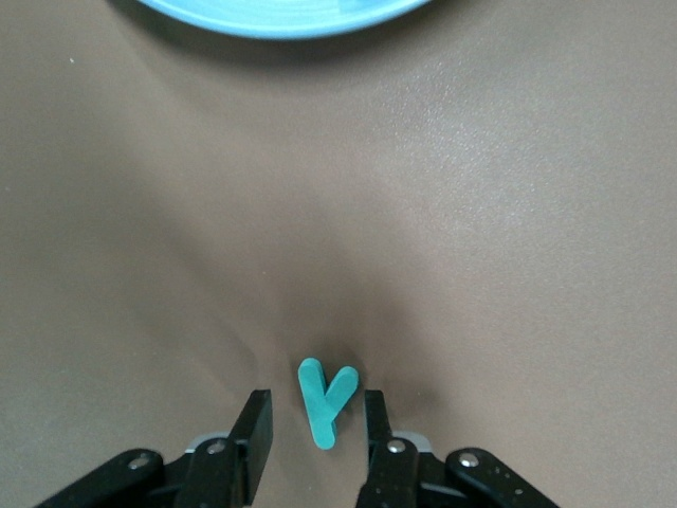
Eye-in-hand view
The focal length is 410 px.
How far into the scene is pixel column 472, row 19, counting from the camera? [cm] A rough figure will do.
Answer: 15 cm
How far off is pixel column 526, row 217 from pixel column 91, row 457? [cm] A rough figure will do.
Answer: 21 cm
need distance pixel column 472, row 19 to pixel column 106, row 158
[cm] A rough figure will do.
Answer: 15 cm
